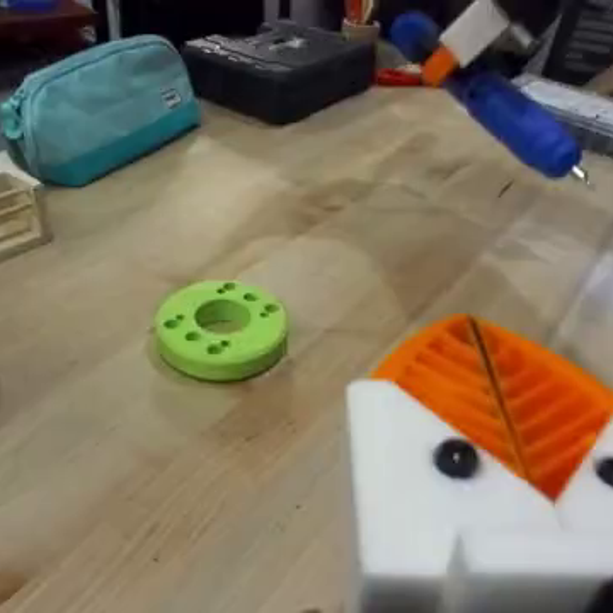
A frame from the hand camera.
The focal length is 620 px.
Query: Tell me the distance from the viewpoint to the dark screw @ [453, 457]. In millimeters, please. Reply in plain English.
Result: About 112 millimeters.
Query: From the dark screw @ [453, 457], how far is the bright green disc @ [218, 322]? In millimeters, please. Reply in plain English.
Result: Looks like 338 millimeters.
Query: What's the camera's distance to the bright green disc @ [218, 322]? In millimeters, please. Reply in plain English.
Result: Around 437 millimeters.
